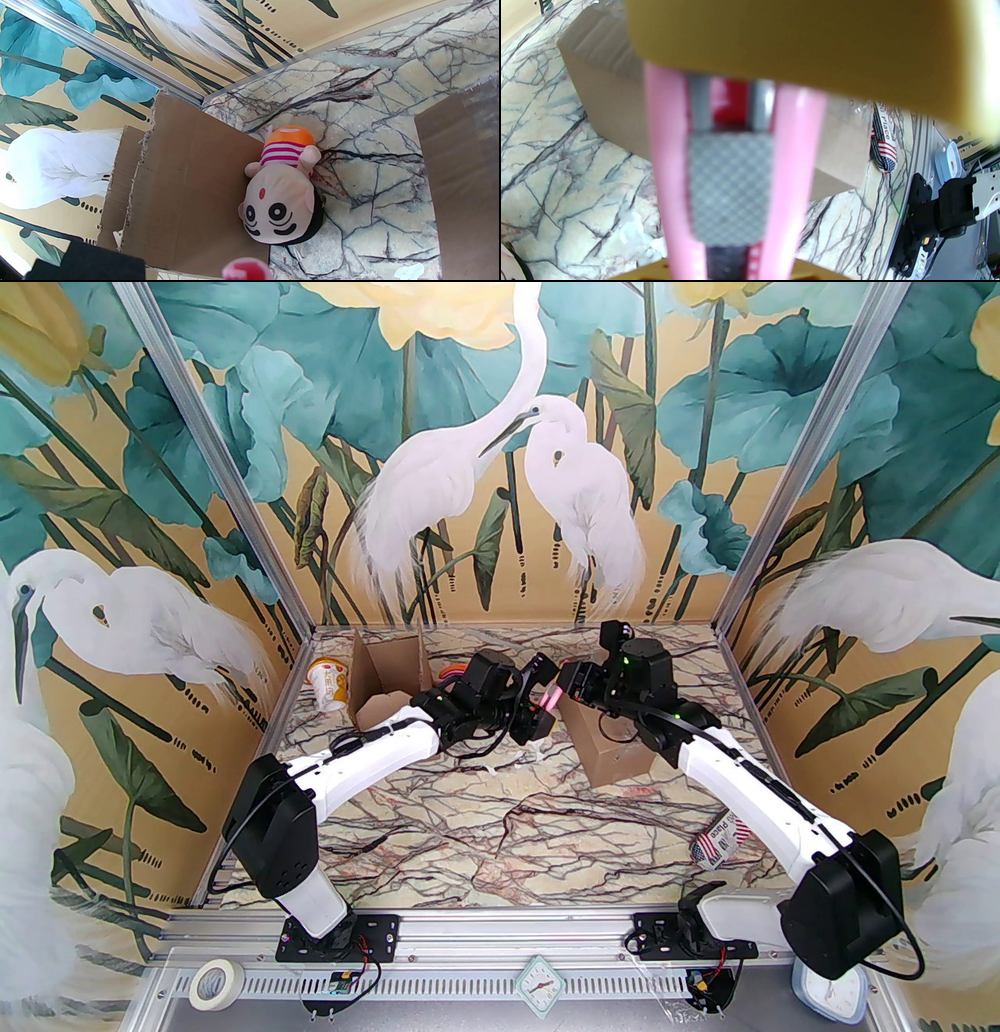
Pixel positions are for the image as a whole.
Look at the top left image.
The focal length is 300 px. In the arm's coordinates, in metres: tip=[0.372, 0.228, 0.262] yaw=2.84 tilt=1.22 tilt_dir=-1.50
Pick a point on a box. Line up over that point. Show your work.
Box: at (487, 187)
Going straight down, the gripper lands at: (261, 275)
Gap right in the picture: about 0.076 m
Gap up in the picture: about 0.029 m
Picture right, in the arm's axes = (cos(yaw), sin(yaw)) = (cos(2.84), sin(2.84)) = (-0.955, 0.297)
Picture up, in the arm's axes = (-sin(yaw), cos(yaw)) = (-0.297, -0.955)
Move = gap right * picture right + gap up * picture up = 0.076 * (-0.955, 0.297) + 0.029 * (-0.297, -0.955) = (-0.081, -0.005) m
New position = tip + move = (0.372, 0.228) + (-0.081, -0.005) = (0.291, 0.223) m
Distance to move = sqrt((-0.081)^2 + (-0.005)^2) = 0.081 m
Lined up to begin with (within 0.02 m)? 0.081 >= 0.02, so no
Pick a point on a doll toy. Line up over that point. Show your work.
Doll toy: at (278, 204)
Going straight down, the gripper lands at: (261, 275)
Gap right in the picture: about -0.148 m (measured parallel to the ground, though from here the point appears right of the landing spot)
Gap up in the picture: about 0.107 m
Picture right, in the arm's axes = (cos(yaw), sin(yaw)) = (cos(2.84), sin(2.84)) = (-0.955, 0.297)
Picture up, in the arm's axes = (-sin(yaw), cos(yaw)) = (-0.297, -0.955)
Move = gap right * picture right + gap up * picture up = -0.148 * (-0.955, 0.297) + 0.107 * (-0.297, -0.955) = (0.110, -0.146) m
New position = tip + move = (0.372, 0.228) + (0.110, -0.146) = (0.482, 0.082) m
Distance to move = sqrt(0.110^2 + (-0.146)^2) = 0.183 m
Lined up to begin with (within 0.02 m)? 0.183 >= 0.02, so no
